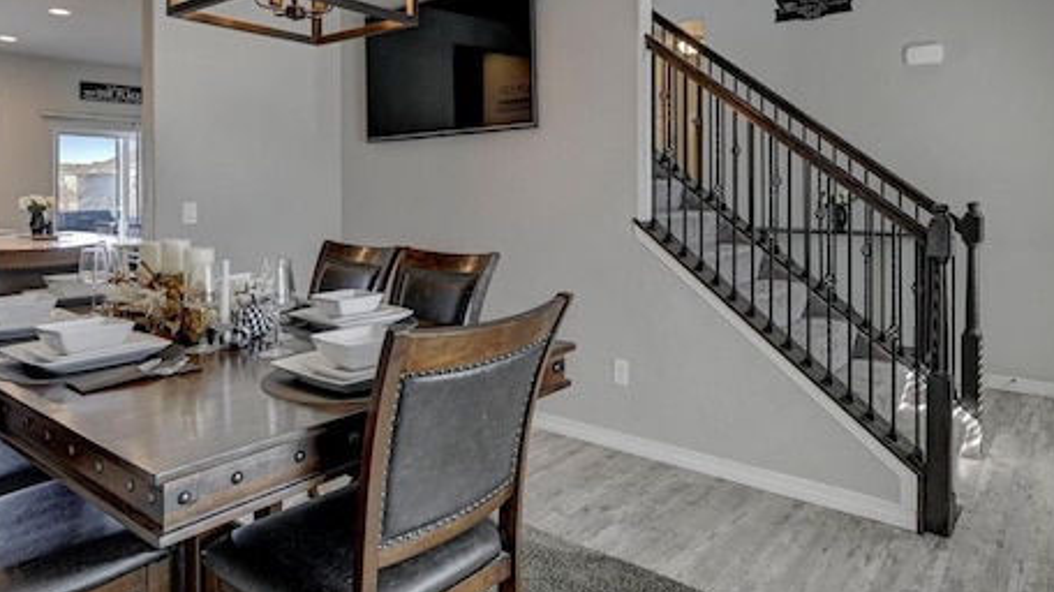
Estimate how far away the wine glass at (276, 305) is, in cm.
203.3
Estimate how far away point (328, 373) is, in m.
1.546
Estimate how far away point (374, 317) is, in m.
2.186
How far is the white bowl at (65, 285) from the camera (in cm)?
241.0
